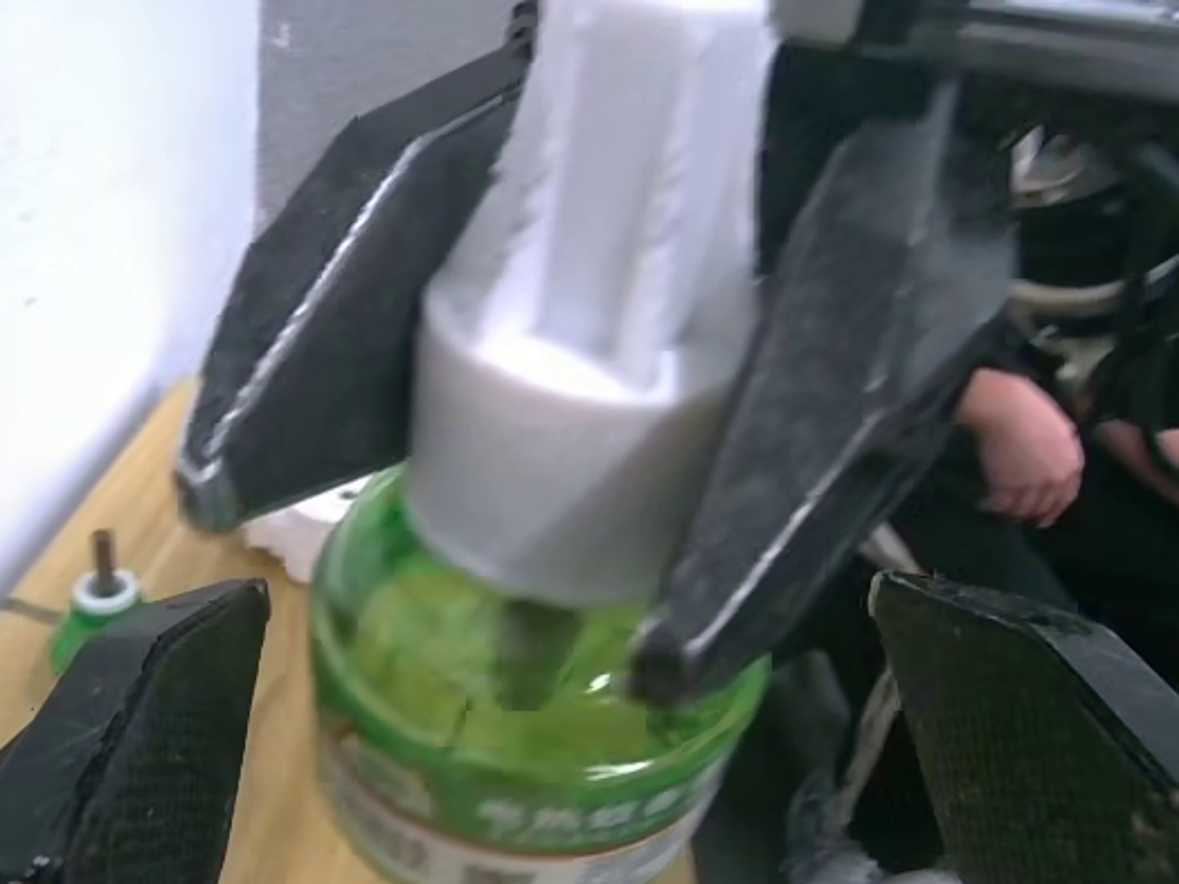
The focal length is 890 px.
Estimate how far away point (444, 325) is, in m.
0.072
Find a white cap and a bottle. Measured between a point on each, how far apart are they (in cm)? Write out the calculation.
White cap: at (588, 304), depth: about 6.6 cm
Bottle: at (493, 768), depth: about 8.5 cm
Gap in the image plane: about 4.0 cm
Depth gap = 8.5 - 6.6 = 1.9 cm
Total distance = sqrt(gap in the image plane^2 + depth gap^2) = sqrt(4.0^2 + 1.9^2) = 4.4 cm
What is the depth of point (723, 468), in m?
0.065
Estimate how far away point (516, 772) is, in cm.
8.4
